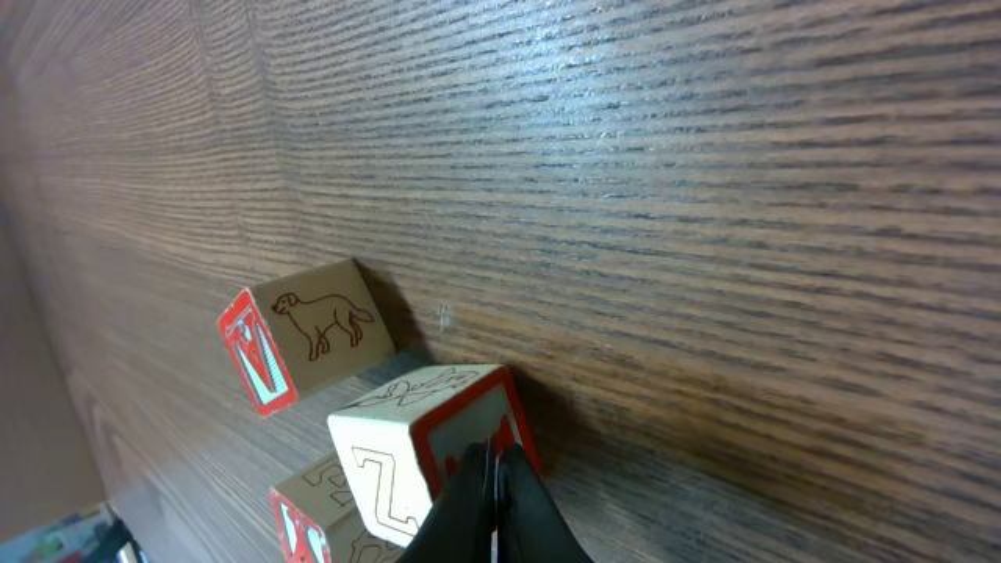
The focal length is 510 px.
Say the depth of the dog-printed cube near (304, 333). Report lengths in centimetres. About 12.0 centimetres from the camera.
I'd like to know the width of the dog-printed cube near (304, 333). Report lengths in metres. About 0.028 metres.
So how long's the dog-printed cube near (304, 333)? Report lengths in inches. Around 1.5 inches long.
